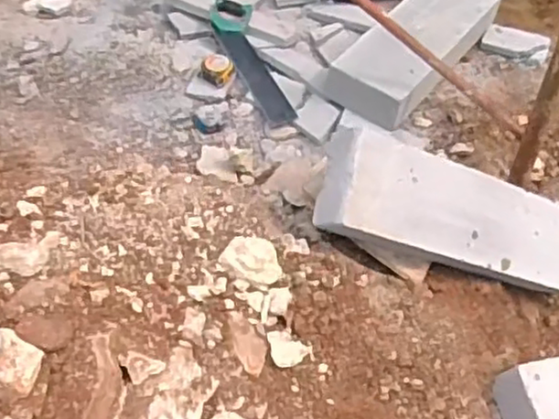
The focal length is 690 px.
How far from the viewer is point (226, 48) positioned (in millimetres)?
1972

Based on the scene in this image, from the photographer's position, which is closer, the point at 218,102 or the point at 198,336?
the point at 198,336

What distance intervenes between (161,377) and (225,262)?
0.222 m

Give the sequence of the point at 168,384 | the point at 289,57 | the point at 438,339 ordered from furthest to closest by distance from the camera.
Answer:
the point at 289,57
the point at 438,339
the point at 168,384

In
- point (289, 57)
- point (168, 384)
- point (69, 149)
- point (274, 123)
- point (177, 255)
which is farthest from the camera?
point (289, 57)

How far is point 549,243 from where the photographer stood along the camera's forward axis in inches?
57.43

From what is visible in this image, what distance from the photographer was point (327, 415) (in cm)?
115.5

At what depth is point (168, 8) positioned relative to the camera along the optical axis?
222.8 cm

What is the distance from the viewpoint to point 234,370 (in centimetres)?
110.0

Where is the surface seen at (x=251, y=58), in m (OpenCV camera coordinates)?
(-0.079, -0.424, 1.945)

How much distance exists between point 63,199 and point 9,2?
1.445 m

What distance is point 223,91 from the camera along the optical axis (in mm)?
1872

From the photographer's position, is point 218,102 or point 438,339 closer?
point 438,339

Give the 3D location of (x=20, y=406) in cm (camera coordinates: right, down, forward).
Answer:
(-33.0, 25.1, 89.3)

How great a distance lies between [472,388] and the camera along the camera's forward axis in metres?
1.313

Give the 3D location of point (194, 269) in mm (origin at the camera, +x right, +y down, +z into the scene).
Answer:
(-141, 99, 1151)

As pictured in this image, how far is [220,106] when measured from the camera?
5.980 feet

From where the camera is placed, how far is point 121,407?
98.3cm

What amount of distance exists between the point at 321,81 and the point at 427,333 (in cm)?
83.7

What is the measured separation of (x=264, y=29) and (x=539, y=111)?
95.7cm

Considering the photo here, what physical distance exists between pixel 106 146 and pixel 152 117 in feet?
0.592

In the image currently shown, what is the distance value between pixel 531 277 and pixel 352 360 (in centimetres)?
46.3
